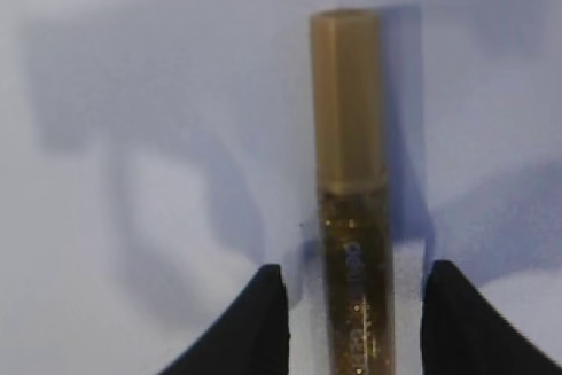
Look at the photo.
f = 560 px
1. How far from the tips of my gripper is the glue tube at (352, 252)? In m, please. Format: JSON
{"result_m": 0.015}
